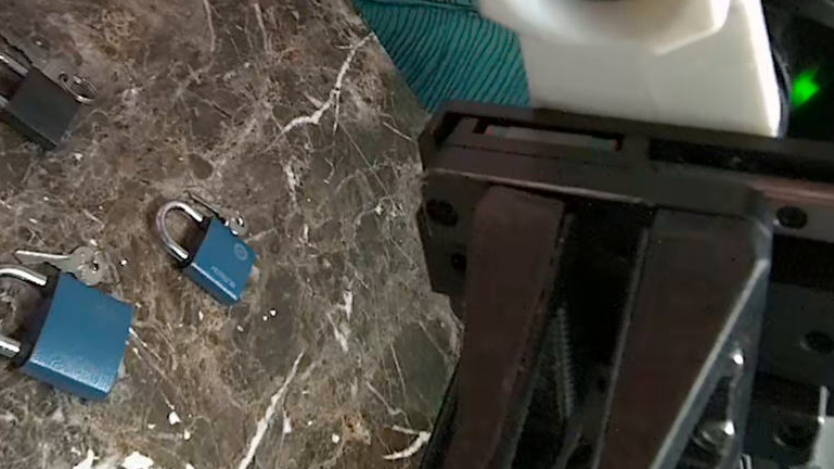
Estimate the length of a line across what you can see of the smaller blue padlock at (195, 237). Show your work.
Real size ≈ 6.3 cm
Edges: (164, 206), (244, 286)
Apparent size = √((244 − 164)² + (286 − 206)²) = 113 px
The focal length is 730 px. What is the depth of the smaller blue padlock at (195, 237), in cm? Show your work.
Distance from the camera = focal length × real size ÷ apparent size = 730 × 6.3 ÷ 113 = 40.7 cm
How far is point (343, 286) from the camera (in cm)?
51.5
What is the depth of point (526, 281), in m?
0.140
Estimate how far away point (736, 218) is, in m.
0.136
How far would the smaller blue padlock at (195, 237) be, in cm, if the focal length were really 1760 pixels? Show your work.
Distance from the camera = focal length × real size ÷ apparent size = 1760 × 6.3 ÷ 113 = 98.1 cm
